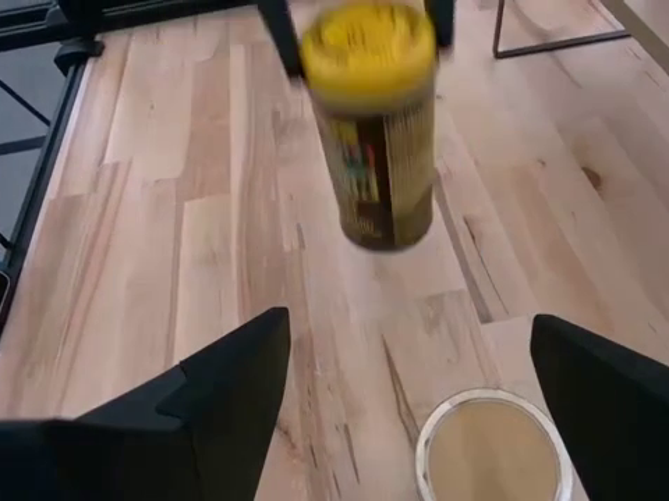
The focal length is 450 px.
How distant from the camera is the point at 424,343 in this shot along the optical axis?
31.2 centimetres

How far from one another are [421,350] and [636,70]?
382 millimetres

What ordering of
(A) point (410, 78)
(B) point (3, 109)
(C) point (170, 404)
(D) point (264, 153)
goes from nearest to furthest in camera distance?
1. (C) point (170, 404)
2. (A) point (410, 78)
3. (D) point (264, 153)
4. (B) point (3, 109)

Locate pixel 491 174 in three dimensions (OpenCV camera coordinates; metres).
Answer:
(0.139, -0.067, 0.389)

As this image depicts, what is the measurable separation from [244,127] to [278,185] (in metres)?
0.098

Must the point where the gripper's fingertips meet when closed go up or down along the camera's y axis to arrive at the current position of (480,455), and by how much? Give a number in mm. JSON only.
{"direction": "down", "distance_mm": 59}

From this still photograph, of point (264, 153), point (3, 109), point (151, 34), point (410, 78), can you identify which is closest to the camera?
point (410, 78)

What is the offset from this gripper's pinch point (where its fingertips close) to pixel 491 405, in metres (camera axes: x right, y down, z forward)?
(0.044, 0.043, 0.068)

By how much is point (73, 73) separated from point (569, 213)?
0.600 meters

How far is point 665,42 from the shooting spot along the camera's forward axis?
0.234 m

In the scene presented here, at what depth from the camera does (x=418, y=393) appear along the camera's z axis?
29.3 centimetres

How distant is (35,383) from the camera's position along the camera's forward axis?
344 mm

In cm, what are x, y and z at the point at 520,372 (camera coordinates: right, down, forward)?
(12.4, 8.1, 28.9)

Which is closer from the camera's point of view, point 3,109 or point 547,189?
point 547,189

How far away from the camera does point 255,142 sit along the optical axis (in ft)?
1.515

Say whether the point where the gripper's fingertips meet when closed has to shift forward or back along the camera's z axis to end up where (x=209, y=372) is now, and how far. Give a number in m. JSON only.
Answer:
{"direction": "back", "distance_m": 0.034}

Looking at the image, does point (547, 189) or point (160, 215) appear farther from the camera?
point (160, 215)

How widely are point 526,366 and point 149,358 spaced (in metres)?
0.268

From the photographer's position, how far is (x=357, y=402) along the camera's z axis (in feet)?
0.974

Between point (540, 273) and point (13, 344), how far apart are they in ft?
1.346

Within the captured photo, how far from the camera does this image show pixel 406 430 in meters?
0.281

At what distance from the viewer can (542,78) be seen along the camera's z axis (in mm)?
452

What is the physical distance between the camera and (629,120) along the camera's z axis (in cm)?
40.1

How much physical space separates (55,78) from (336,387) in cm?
59.9

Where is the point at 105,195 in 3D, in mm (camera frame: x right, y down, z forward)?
(-219, -53, 450)

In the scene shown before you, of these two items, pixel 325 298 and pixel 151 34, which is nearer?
pixel 325 298

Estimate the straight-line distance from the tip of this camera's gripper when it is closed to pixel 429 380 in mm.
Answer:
206
